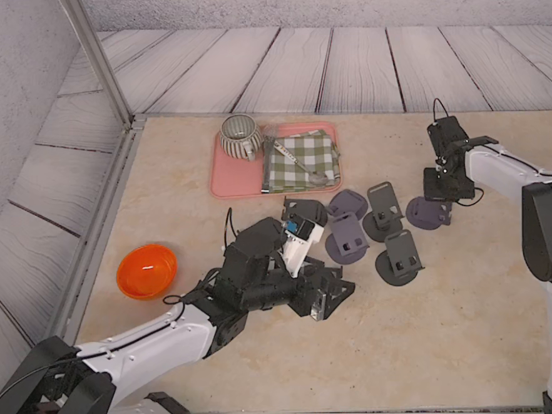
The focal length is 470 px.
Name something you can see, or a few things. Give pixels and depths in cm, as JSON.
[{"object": "green checkered cloth", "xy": [316, 151], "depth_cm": 114.4}, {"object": "white handled spoon", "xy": [320, 178], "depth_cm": 107.8}]
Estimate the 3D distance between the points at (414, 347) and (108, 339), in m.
0.551
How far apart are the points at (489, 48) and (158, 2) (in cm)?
76.8
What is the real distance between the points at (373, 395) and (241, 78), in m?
0.767
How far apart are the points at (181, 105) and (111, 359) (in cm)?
85.8
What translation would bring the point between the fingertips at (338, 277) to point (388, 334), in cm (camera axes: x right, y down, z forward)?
9.4, 11.9, 5.6
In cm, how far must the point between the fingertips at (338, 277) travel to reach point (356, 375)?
17.7
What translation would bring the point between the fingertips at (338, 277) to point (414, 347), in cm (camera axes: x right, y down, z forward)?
13.9, 13.7, 4.0
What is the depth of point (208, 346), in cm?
60.6
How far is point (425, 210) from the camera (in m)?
1.026
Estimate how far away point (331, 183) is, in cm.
108.1
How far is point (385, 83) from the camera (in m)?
1.206
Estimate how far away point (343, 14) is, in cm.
106.4
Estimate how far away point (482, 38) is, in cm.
110.7
